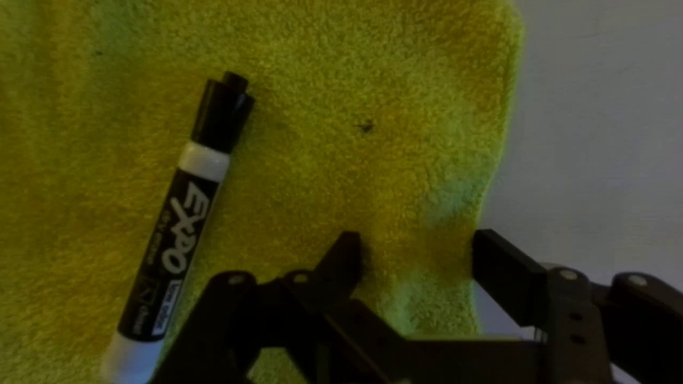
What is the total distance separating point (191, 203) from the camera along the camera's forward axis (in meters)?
0.150

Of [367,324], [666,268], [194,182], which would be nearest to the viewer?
[367,324]

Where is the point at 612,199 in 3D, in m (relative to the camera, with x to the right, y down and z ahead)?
(0.117, 0.002, 0.170)

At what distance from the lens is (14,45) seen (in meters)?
0.150

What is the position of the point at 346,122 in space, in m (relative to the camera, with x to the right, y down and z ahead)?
(0.001, -0.029, 0.159)

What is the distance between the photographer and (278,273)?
0.540 feet

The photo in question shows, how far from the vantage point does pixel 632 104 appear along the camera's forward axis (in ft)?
0.546

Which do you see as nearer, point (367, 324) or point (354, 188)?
point (367, 324)

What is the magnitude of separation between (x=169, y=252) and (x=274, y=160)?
0.053 metres

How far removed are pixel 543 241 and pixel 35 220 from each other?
0.212 meters

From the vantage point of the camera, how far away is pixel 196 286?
0.540ft

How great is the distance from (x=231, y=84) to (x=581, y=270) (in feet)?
0.551

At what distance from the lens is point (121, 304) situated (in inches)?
6.42

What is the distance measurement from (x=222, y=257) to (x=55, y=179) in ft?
0.239

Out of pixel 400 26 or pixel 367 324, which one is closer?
pixel 367 324

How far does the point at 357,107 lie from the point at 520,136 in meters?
0.070

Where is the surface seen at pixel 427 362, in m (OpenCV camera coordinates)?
(0.017, 0.034, 0.078)

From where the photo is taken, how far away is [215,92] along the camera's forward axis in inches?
5.75

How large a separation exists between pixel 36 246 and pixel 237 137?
0.094m

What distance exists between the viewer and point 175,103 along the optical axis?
0.157 meters

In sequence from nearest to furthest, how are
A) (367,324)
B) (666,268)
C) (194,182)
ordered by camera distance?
(367,324), (194,182), (666,268)

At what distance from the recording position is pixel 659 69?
0.165m

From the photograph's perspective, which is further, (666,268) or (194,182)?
(666,268)
